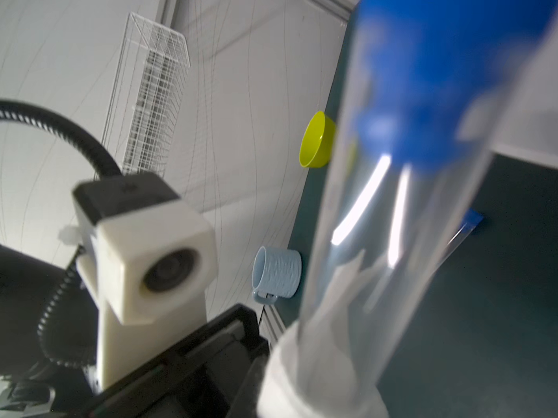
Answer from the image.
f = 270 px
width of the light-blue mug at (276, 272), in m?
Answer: 0.105 meters.
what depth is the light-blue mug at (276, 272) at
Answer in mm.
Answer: 556 millimeters.
